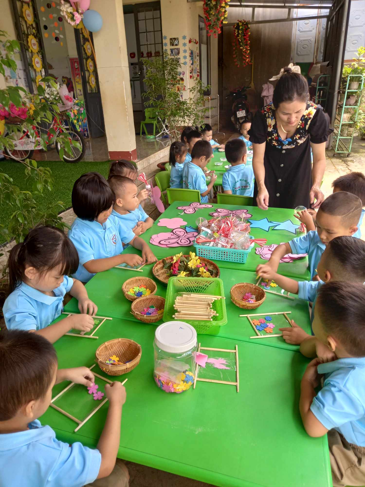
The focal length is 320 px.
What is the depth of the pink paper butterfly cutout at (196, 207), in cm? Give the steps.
Endpoints: (180, 213), (211, 204)
Physical size ≈ 25.7 cm
Apparent size = √((211 - 180)² + (213 - 204)²) = 32 px
Depth = focal length × physical size / apparent size = 320 × 25.7 / 32 = 257.0 cm
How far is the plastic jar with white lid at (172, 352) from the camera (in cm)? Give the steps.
Endpoints: (176, 320), (171, 392)
Physical size ≈ 22.3 cm
Apparent size = √((176 - 171)² + (392 - 320)²) = 72 px
Depth = focal length × physical size / apparent size = 320 × 22.3 / 72 = 99.1 cm
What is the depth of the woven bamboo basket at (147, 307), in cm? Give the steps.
Endpoints: (130, 308), (164, 308)
Physical size ≈ 14.0 cm
Apparent size = 164 - 130 = 34 px
Depth = focal length × physical size / apparent size = 320 × 14.0 / 34 = 131.8 cm
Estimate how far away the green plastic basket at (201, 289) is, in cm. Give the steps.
Endpoints: (163, 310), (226, 310)
Physical size ≈ 26.0 cm
Apparent size = 226 - 163 = 63 px
Depth = focal length × physical size / apparent size = 320 × 26.0 / 63 = 132.1 cm
